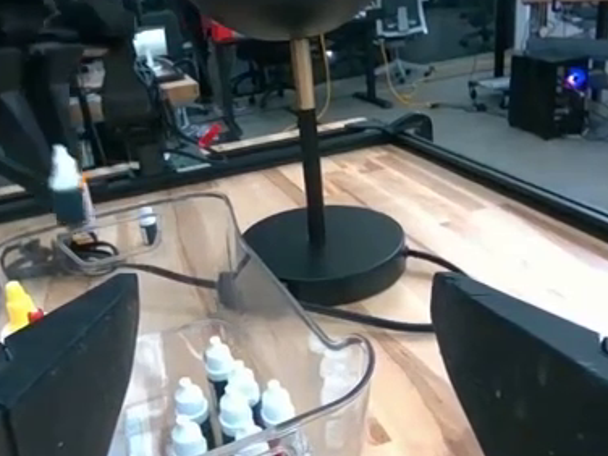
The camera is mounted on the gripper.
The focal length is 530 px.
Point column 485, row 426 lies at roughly 0.10 meters from the camera.
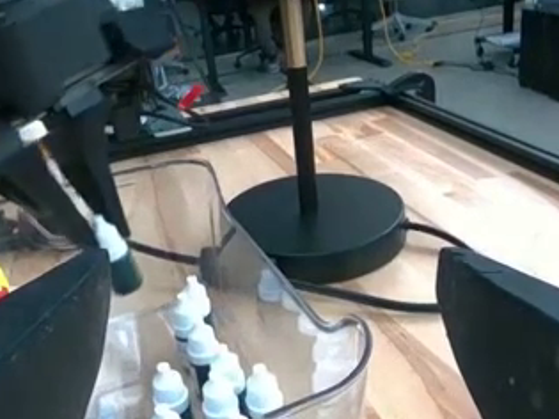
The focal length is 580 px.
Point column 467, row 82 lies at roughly 3.92 meters from the camera.
